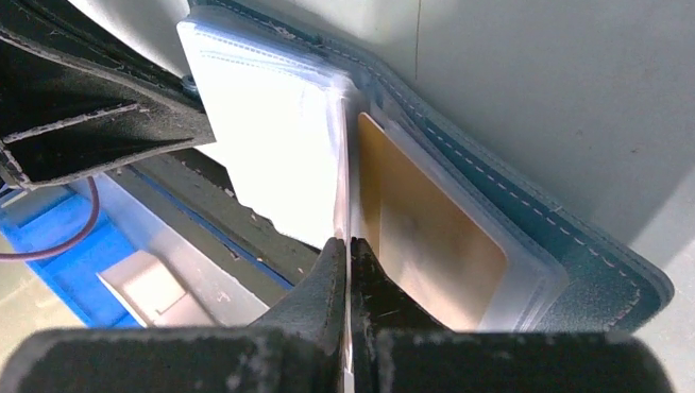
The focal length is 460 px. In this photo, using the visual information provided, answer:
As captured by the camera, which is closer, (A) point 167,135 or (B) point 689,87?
(B) point 689,87

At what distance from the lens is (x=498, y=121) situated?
4.12 inches

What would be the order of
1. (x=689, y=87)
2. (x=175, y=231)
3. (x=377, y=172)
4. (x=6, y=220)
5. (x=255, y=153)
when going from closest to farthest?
(x=689, y=87)
(x=377, y=172)
(x=255, y=153)
(x=175, y=231)
(x=6, y=220)

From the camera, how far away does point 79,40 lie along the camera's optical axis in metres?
0.165

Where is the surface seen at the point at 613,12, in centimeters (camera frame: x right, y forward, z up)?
(4.5, 7.5, 3.1)

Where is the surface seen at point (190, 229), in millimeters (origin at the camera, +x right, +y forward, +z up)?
(-121, 354, -26)

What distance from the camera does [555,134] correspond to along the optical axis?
9.7 cm

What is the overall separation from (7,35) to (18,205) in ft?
2.315

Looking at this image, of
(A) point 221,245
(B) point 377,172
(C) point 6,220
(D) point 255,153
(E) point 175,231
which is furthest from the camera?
(C) point 6,220

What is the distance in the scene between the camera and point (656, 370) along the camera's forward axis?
0.107ft

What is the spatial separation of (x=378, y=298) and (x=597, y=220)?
0.054m

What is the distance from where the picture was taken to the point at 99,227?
2.093ft

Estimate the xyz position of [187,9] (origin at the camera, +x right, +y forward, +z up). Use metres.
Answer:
(-0.058, 0.166, 0.068)

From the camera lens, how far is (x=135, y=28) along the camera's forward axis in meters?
0.206

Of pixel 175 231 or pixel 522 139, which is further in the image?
pixel 175 231

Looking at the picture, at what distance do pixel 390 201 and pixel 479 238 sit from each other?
0.100 ft

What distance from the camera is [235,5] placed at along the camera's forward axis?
14.1 centimetres

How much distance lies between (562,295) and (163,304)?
0.526 metres

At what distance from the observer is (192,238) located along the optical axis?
14.26 inches

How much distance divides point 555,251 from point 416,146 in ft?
0.141

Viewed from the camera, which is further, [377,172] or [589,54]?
[377,172]

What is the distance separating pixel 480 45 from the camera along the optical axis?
96 millimetres
